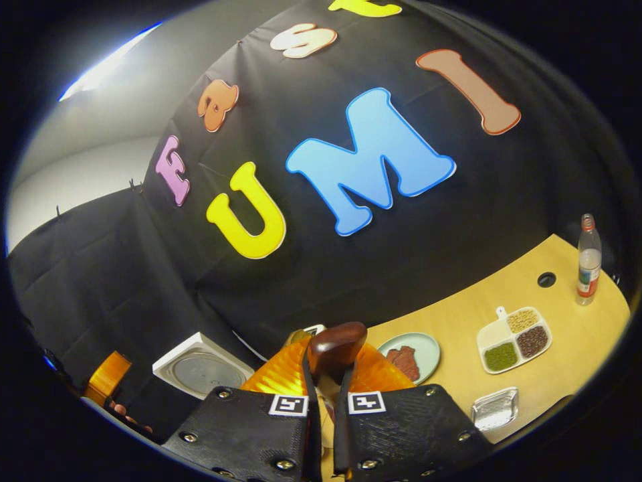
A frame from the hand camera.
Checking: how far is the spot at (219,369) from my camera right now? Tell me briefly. The spot at (219,369) sits 37.8cm from the camera.
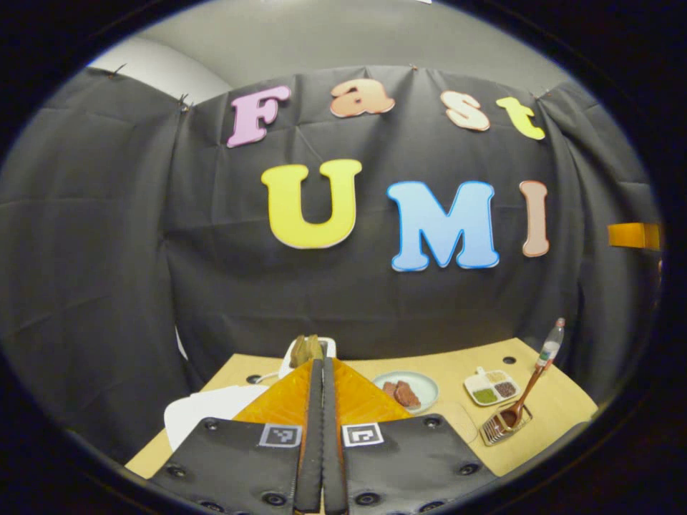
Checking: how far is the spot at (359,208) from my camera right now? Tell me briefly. The spot at (359,208) sits 71.2cm from the camera.
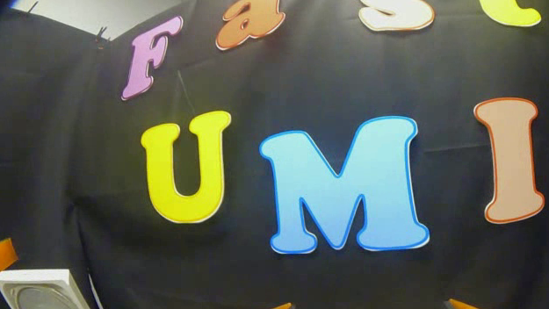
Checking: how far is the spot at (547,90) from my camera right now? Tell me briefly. The spot at (547,90) sits 40.7cm from the camera.
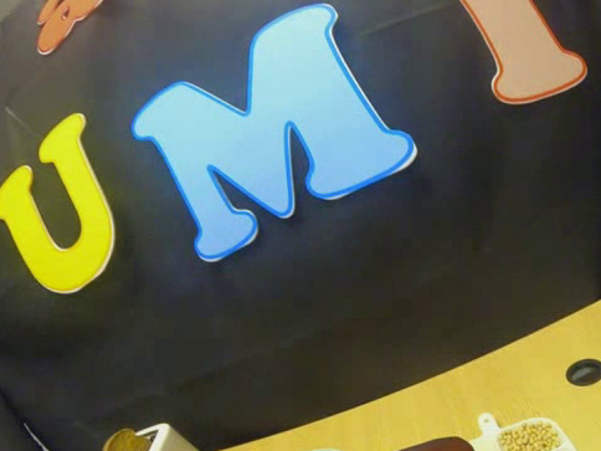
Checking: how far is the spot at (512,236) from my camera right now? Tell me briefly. The spot at (512,236) sits 47.3cm from the camera.
